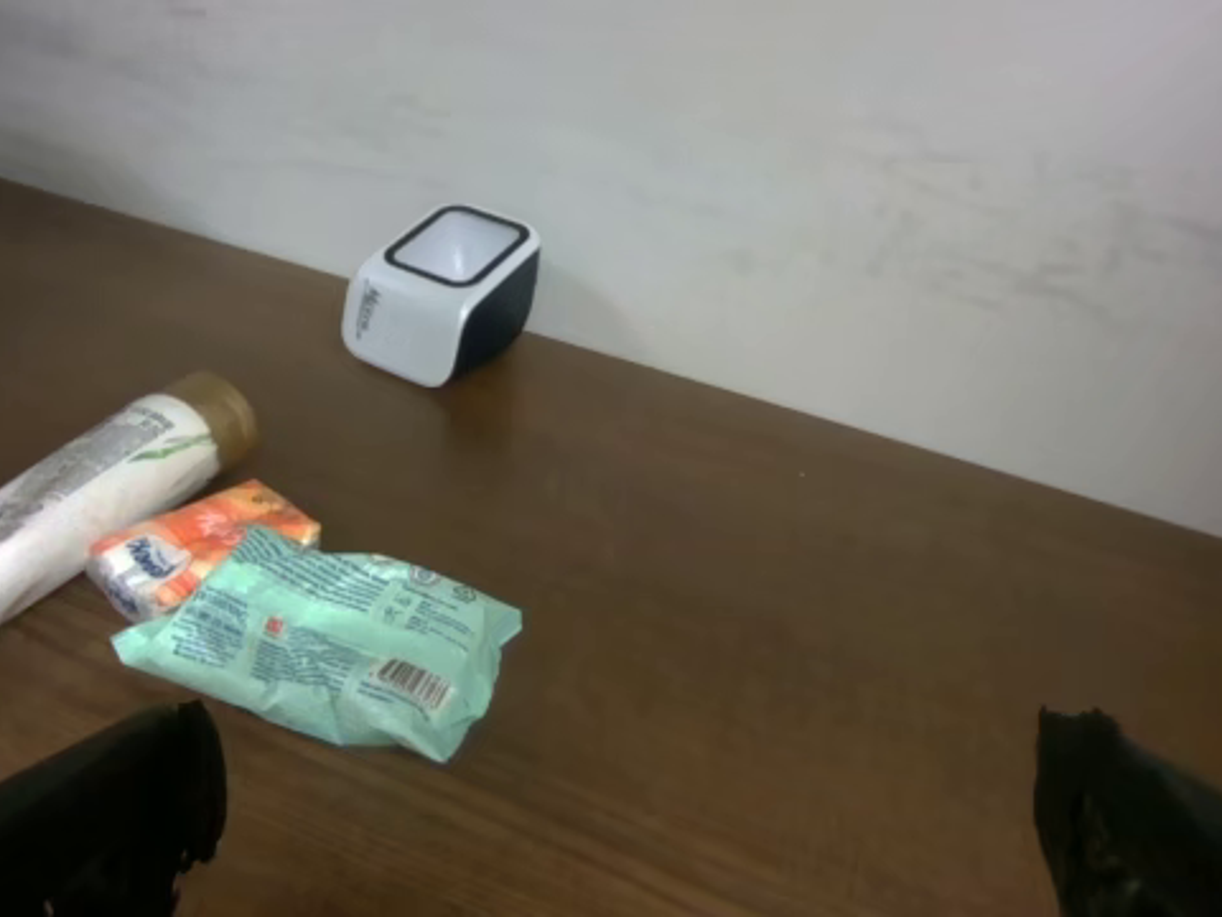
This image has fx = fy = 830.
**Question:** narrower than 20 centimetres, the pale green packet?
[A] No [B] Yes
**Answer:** [B] Yes

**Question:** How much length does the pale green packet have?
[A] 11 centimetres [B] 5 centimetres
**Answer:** [A] 11 centimetres

